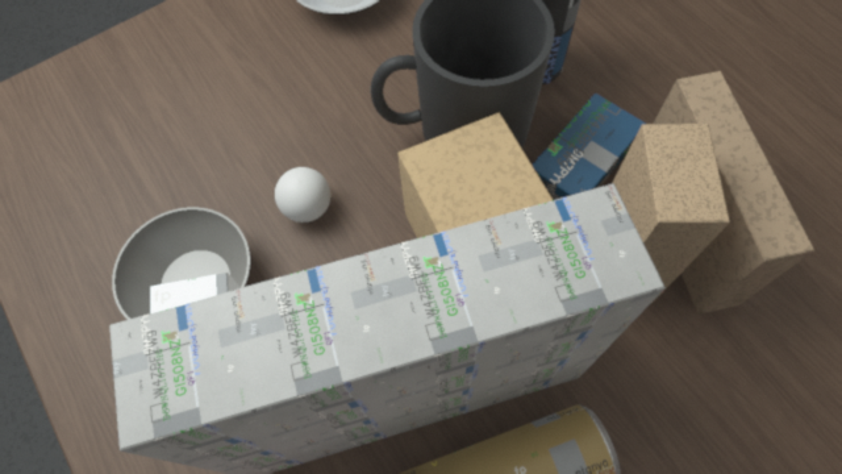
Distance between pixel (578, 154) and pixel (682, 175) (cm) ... 14.4
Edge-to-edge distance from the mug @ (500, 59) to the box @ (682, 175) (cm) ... 8.2
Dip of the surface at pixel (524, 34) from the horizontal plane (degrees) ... 88
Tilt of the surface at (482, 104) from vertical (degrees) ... 1
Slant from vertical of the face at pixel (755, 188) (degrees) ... 90
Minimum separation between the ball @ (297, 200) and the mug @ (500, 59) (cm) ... 6.6
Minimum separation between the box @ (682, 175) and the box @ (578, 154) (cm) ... 1.4
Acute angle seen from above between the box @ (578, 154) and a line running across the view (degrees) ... 50
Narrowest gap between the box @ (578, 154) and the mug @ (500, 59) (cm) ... 2.1
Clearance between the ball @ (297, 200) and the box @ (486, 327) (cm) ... 11.6
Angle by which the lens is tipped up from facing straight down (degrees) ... 25
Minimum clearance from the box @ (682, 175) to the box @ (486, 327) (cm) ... 3.6
